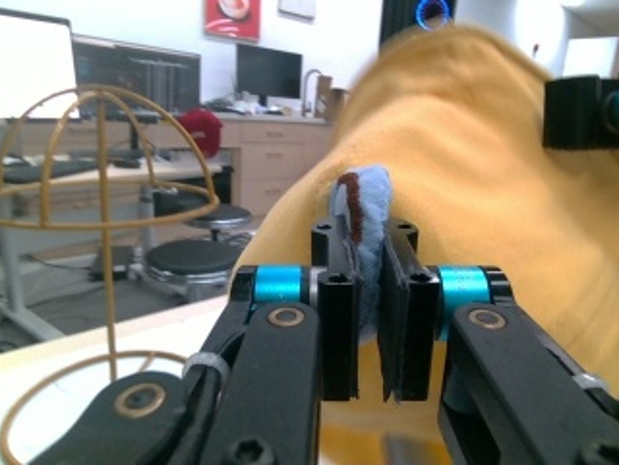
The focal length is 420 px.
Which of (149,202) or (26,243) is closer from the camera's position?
(26,243)

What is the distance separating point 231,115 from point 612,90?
293.6cm

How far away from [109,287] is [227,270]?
968mm

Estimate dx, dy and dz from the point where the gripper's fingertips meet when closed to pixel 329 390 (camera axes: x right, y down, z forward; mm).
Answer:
(-9, 26, -26)

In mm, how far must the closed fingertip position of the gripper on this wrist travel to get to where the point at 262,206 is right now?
3139

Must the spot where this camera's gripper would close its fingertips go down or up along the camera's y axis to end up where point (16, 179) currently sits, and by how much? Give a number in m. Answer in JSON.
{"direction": "up", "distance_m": 0.160}

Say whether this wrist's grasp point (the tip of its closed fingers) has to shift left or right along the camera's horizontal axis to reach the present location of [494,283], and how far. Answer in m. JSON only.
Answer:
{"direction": "right", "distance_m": 0.024}

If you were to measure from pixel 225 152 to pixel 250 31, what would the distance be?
1.171m

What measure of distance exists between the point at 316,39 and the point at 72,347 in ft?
12.553

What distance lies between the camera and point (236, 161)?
9.843ft

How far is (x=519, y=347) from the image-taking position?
6.4 centimetres

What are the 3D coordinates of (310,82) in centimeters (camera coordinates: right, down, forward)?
(1.2, -136.4, 379.7)

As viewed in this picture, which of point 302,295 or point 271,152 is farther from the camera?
point 271,152

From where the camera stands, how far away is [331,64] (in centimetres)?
393.0

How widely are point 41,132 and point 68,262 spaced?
2.319 ft

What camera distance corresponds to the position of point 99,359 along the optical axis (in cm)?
41.5

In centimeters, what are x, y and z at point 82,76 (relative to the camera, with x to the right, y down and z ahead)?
(-90.6, -62.2, 167.5)

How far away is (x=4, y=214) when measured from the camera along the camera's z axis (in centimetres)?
154.7

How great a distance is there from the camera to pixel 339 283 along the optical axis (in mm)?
82

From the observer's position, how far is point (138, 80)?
1.774 metres

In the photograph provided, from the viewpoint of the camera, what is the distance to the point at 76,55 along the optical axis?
5.416 ft

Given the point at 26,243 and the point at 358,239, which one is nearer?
the point at 358,239

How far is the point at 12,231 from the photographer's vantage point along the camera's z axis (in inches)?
62.69

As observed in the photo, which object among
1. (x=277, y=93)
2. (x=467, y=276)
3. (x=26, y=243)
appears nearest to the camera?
(x=467, y=276)

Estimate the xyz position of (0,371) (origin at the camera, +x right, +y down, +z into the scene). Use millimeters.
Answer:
(-290, 130, 397)

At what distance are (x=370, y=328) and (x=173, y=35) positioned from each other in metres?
3.400

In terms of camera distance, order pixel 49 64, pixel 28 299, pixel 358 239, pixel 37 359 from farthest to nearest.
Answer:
pixel 28 299, pixel 49 64, pixel 37 359, pixel 358 239
